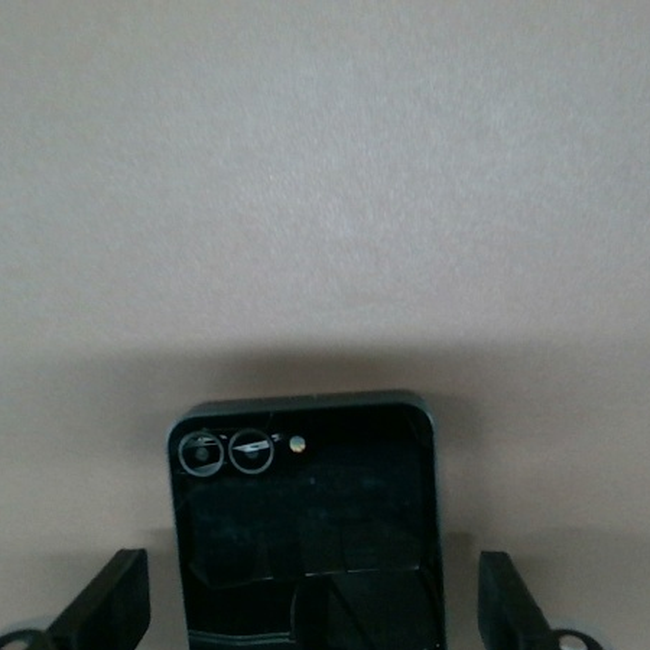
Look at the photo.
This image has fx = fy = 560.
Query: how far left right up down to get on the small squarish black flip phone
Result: Left by 0.0 centimeters; up by 1.2 centimeters
